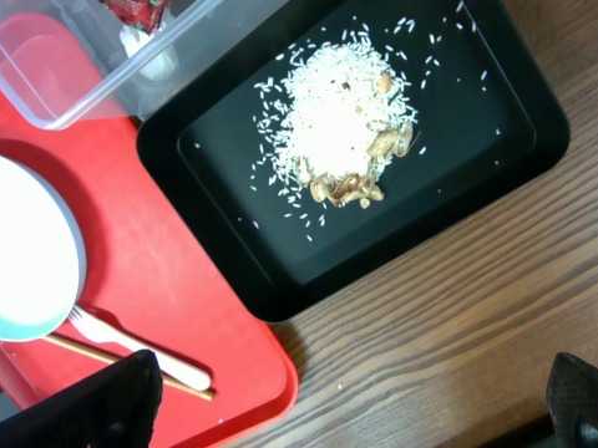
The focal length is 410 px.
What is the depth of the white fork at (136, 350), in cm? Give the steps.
Physical span ≈ 15.2 cm
Edges: (70, 316), (208, 387)
Span in the image = √((208 - 70)² + (387 - 316)²) = 155 px
Distance from the camera = focal length × physical span / span in the image = 410 × 15.2 / 155 = 40.2 cm
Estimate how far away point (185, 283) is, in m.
0.37
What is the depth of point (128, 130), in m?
0.34
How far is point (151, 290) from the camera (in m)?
0.38
